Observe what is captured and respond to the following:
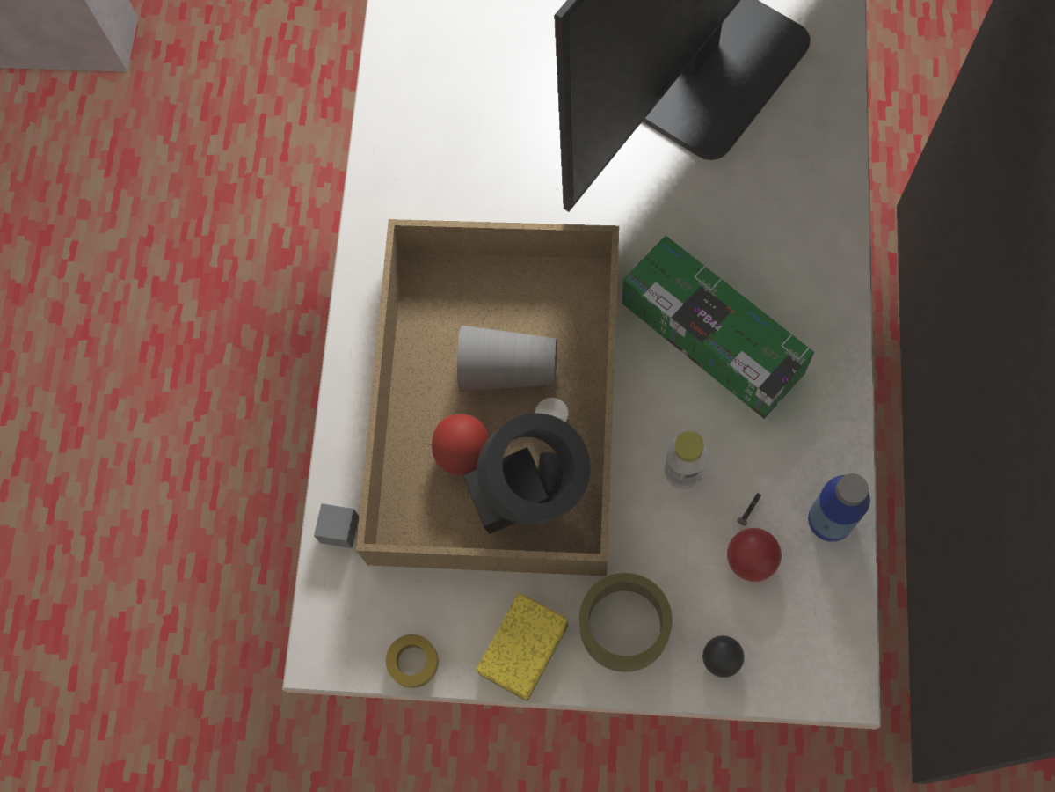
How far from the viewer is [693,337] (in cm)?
144.3

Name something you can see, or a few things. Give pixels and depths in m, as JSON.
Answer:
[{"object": "ball", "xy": [723, 656], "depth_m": 1.352}, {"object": "sponge", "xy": [522, 646], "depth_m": 1.378}]

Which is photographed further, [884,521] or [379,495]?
[884,521]

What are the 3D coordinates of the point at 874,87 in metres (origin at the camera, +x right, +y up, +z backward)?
(0.629, 0.558, -2.404)

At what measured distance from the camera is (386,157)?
1.607 m

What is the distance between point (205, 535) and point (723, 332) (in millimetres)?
1100

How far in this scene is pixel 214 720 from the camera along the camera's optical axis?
2091 mm

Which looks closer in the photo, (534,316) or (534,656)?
(534,656)

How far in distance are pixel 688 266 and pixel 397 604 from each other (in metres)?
0.487

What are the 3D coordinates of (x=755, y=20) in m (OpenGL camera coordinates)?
(0.281, 0.462, -1.633)

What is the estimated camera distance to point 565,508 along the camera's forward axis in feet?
4.446

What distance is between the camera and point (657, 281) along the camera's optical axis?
4.793 feet

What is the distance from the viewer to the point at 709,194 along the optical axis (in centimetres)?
157.0

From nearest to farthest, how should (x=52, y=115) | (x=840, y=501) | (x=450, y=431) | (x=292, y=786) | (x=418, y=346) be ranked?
(x=840, y=501) < (x=450, y=431) < (x=418, y=346) < (x=292, y=786) < (x=52, y=115)

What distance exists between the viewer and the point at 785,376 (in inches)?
55.82

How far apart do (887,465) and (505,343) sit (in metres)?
0.969

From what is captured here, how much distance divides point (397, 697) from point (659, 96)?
28.60 inches

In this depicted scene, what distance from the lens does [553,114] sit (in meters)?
1.615
